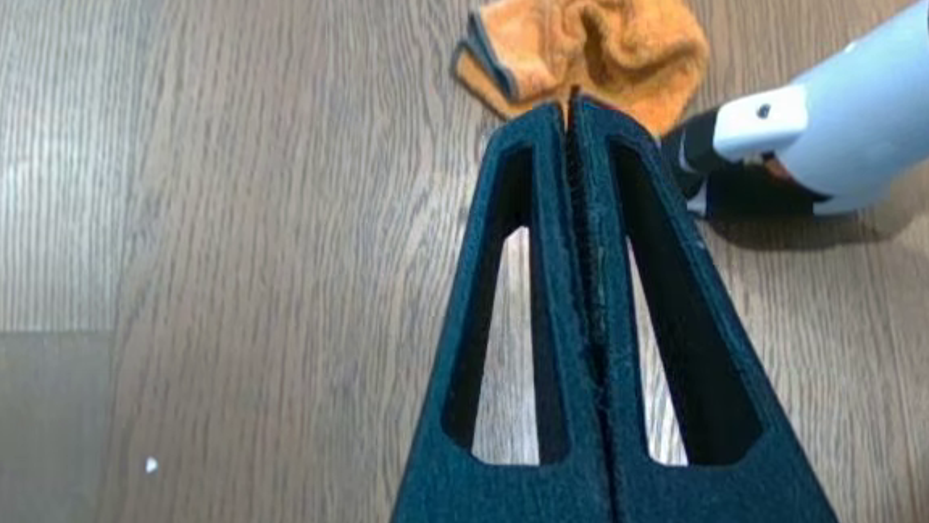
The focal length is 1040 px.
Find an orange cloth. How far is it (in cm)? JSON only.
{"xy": [586, 31], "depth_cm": 71.4}
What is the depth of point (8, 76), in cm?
72.7
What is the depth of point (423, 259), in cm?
69.2
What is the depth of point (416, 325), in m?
0.676
